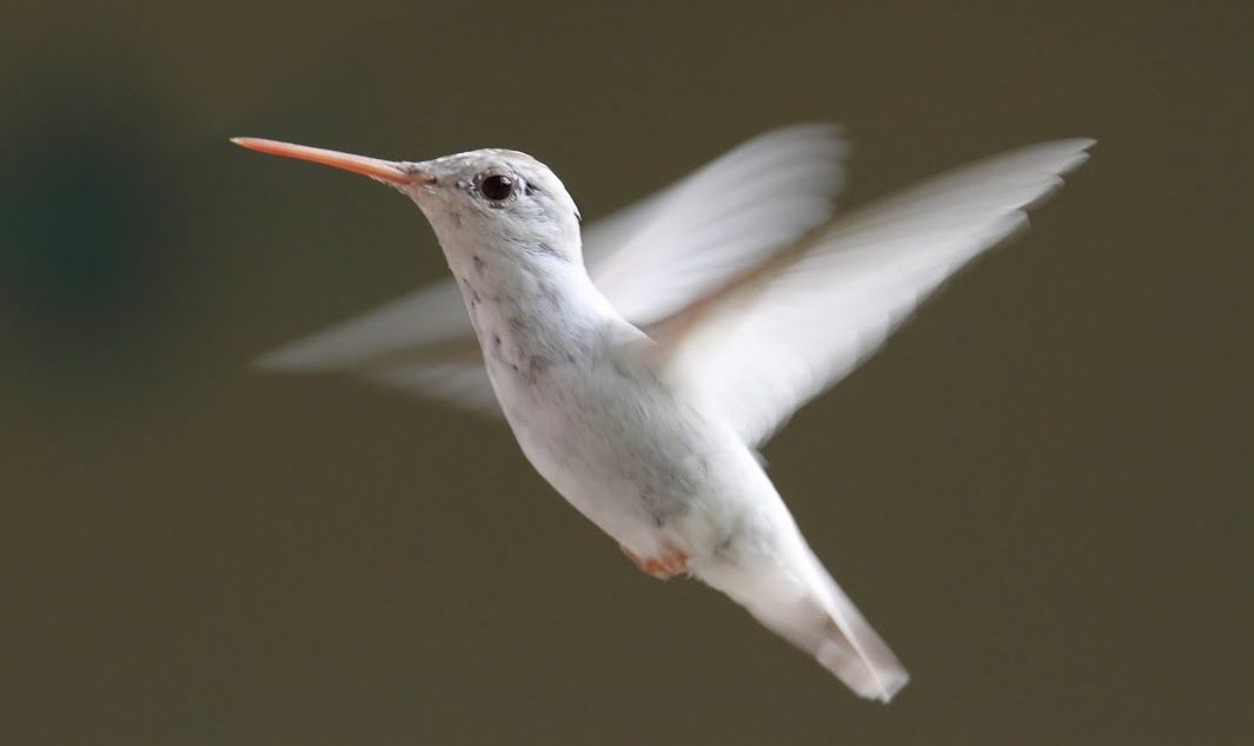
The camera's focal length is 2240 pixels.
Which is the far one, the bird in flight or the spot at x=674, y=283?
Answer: The spot at x=674, y=283
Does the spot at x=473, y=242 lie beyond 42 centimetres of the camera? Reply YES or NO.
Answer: NO
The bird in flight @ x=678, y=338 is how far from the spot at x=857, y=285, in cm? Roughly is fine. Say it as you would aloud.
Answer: Two centimetres
